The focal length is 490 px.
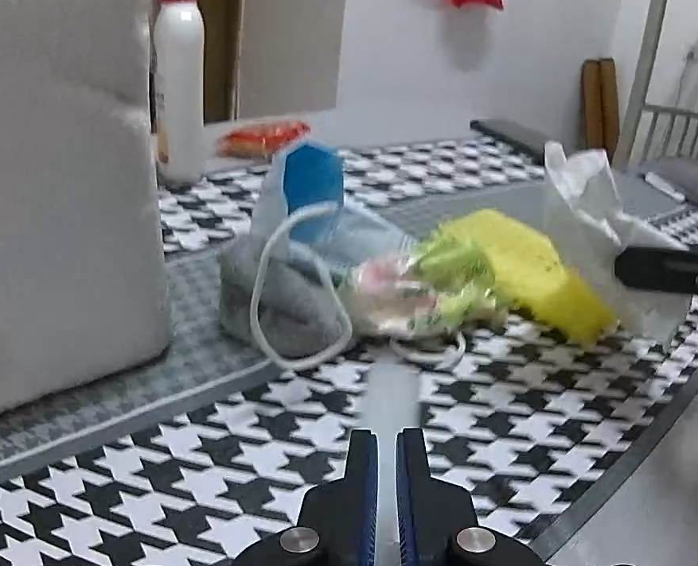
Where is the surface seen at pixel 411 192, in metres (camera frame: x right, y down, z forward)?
(0.050, -0.074, 0.396)

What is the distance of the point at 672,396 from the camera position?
0.21 m

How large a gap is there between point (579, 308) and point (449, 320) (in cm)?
7.6

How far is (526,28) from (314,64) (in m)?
0.90

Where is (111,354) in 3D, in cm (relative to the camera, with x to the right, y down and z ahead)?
(-10.3, 2.9, 19.2)

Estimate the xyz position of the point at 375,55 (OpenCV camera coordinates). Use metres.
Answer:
(0.073, -0.723, 1.431)

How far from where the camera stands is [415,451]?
4.18 inches

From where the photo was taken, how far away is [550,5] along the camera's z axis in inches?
66.69

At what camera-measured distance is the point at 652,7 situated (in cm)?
106.9

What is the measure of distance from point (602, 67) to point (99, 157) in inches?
99.28

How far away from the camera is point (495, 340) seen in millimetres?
239

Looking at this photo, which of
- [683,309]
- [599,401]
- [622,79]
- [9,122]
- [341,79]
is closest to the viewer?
[9,122]

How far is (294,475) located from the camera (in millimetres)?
166

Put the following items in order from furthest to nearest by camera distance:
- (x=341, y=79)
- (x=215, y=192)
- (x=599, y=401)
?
(x=341, y=79)
(x=215, y=192)
(x=599, y=401)

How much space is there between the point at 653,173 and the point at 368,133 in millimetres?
1364

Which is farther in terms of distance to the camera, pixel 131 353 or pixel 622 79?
pixel 622 79

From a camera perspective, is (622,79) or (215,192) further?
(622,79)

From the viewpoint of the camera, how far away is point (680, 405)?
202 millimetres

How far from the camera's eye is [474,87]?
1.72 m

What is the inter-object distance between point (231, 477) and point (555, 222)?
171 millimetres

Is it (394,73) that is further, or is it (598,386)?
(394,73)

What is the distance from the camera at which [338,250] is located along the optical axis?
259mm

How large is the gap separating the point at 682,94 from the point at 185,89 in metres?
2.34
